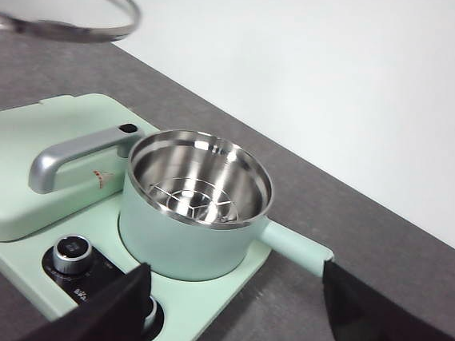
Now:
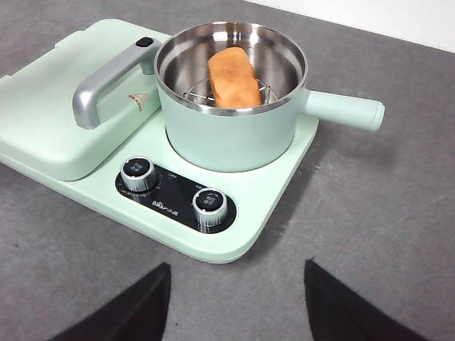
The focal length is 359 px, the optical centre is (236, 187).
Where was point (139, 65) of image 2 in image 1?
[115, 147]
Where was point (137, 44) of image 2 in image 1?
[120, 127]
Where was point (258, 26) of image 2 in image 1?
[239, 148]
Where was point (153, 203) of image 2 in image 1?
[76, 291]
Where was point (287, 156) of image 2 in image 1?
[233, 276]
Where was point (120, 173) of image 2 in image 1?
[52, 248]
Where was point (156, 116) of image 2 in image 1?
[114, 197]
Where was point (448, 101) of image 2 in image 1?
[391, 261]
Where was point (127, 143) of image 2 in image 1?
[73, 217]
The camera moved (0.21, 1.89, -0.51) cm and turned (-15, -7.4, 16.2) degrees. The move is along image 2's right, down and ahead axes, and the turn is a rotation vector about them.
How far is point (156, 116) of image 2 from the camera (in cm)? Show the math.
Same point in image 1: (114, 197)
Lens distortion: small
Without the rotation = (114, 197) rotated by (15, 7.4, -16.2) degrees = (156, 131)
Parallax in y = 131 − 116 = 15 px
Pixels from centre = 131 − 187 = -56 px
Depth = (focal length × move down − pixels from centre × move ahead) / parallax = (359 × 1.89 − (-56) × (-0.51)) / 15 = (678.51 − 28.56) / 15 = 649.95 / 15 = 43.3 cm
